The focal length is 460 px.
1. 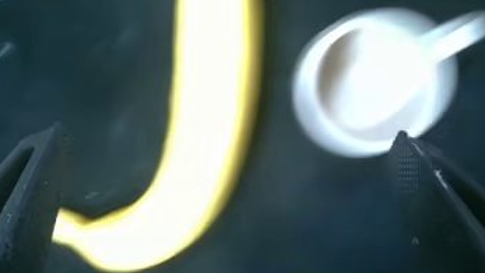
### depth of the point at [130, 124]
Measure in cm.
23.4

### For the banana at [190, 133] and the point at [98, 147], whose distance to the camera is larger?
point at [98, 147]

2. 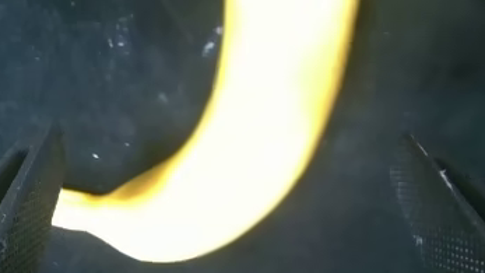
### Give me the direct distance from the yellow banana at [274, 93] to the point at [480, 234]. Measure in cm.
5.5

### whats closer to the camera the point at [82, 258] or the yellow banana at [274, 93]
yellow banana at [274, 93]

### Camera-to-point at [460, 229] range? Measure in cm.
9.8

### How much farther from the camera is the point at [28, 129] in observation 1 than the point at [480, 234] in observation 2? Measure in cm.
14.7

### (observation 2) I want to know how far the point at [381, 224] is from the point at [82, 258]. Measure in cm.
12.0

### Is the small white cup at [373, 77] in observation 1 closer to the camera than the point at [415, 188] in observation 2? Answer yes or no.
No

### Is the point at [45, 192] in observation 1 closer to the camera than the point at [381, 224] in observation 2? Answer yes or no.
Yes

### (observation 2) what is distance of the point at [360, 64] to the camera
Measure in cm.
14.7

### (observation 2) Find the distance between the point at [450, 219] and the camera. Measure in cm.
10.1

